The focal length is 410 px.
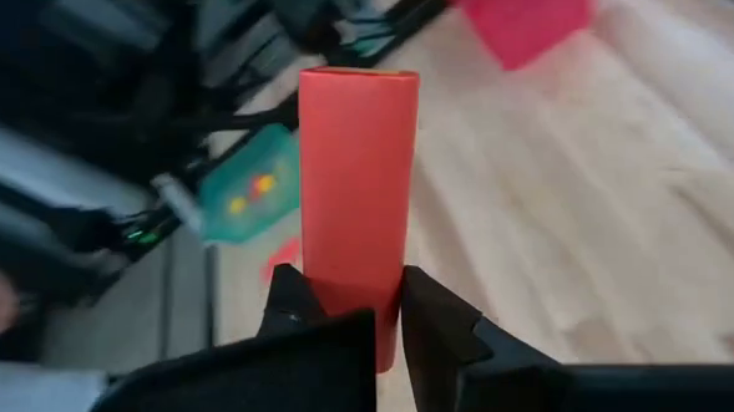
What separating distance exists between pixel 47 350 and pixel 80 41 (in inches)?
99.85

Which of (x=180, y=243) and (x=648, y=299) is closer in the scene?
(x=648, y=299)

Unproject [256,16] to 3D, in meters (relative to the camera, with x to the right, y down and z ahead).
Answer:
(-0.262, -0.448, 0.956)

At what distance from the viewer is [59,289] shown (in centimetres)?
313.9

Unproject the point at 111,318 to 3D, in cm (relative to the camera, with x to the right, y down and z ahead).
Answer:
(-178.4, 78.2, 277.6)

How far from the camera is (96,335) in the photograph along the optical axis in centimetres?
280.0

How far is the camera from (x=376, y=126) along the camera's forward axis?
85 millimetres

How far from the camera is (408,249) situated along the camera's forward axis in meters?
0.47

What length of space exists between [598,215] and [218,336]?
53.6 cm

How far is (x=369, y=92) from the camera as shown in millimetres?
83

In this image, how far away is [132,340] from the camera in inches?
97.76

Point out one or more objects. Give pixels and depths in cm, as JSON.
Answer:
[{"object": "long remainder", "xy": [360, 151], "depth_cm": 8.7}]

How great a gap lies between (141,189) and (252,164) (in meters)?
2.78

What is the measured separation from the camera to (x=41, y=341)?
337.0cm

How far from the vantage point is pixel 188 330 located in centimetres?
216.1

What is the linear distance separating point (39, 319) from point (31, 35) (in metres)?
2.67

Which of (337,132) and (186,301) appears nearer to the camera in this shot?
(337,132)

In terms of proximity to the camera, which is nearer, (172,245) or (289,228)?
(289,228)
